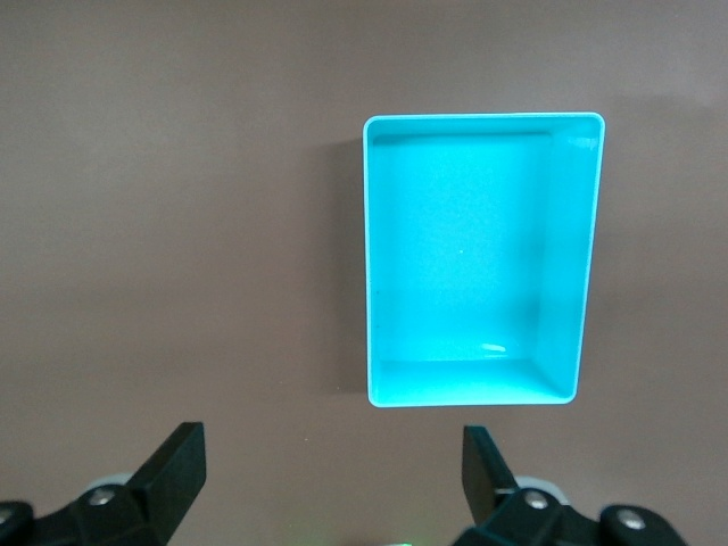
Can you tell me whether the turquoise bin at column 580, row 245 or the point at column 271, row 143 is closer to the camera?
turquoise bin at column 580, row 245
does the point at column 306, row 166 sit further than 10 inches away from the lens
Yep
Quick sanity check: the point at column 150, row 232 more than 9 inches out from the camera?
Yep
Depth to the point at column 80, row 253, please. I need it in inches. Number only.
22.4
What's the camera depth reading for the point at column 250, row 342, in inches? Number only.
23.4
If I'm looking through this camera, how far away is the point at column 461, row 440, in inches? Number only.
24.7
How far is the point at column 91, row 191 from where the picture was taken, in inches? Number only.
21.6
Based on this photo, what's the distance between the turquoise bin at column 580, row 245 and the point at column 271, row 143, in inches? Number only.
14.7
